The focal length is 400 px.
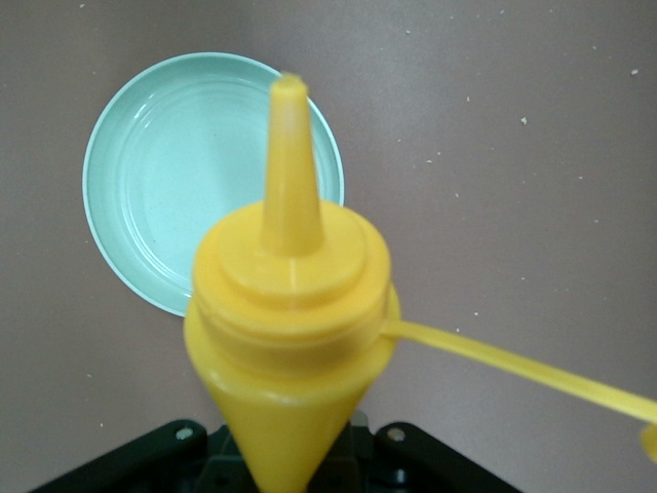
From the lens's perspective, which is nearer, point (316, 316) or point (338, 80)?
point (316, 316)

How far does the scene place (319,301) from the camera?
0.271 ft

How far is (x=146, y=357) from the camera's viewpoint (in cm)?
33.8

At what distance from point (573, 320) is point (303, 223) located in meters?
0.32

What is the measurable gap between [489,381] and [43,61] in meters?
0.45

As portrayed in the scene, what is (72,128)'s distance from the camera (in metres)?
0.32

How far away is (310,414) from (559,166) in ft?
0.99

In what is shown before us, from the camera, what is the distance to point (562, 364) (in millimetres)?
322

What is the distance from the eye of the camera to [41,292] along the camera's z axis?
336 millimetres

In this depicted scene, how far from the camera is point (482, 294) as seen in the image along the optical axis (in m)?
0.32

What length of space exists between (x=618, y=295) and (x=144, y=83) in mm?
401

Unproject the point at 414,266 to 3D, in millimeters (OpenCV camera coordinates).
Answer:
(67, 15, 320)

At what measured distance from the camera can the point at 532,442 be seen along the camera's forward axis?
0.33 metres

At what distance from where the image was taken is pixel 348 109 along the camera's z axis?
0.31 m

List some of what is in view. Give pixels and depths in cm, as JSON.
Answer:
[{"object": "bottle", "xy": [293, 308], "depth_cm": 7.9}]

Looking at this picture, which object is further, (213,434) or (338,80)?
(338,80)

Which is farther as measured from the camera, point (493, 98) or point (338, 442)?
point (493, 98)

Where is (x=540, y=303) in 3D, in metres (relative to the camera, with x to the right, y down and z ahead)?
(0.169, 0.044, 0.318)
